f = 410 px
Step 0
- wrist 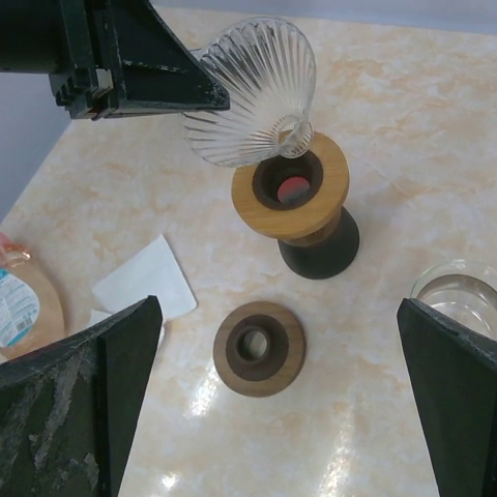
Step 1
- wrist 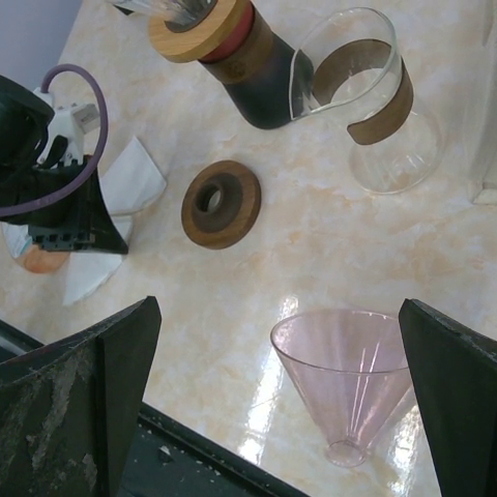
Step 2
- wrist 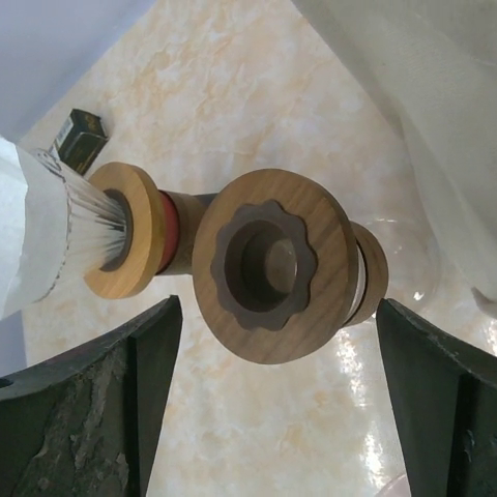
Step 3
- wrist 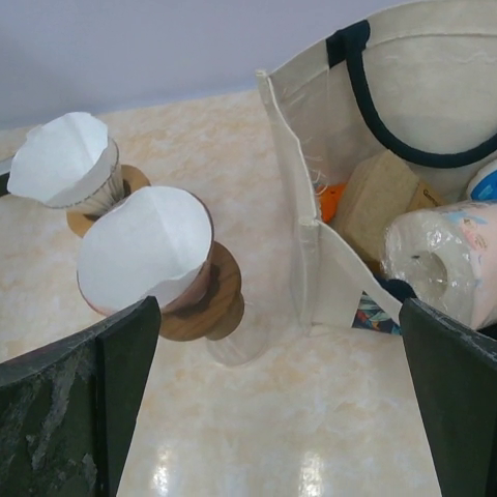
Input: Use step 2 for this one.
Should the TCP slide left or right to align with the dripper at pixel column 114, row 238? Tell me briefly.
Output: Left, no doubt.
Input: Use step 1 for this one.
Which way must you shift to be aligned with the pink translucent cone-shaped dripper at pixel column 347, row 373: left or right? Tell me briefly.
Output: Easy: right.
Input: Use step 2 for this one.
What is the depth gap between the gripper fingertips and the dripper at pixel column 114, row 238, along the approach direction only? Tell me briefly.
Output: Around 0.100m to go.
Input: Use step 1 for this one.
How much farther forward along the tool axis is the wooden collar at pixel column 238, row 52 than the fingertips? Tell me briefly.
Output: 0.277m ahead.
